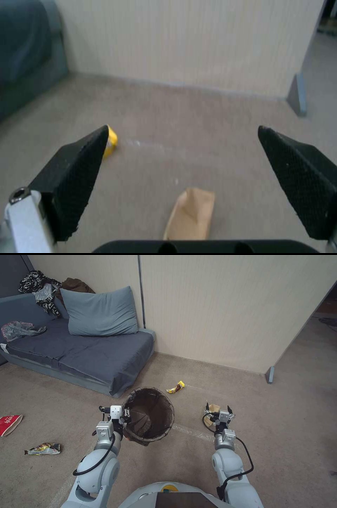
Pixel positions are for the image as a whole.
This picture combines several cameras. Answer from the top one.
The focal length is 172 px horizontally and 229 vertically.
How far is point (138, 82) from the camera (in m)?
0.951
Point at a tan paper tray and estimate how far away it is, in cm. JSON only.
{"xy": [192, 214], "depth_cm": 39.6}
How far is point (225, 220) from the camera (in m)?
0.416
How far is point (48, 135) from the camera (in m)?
0.613
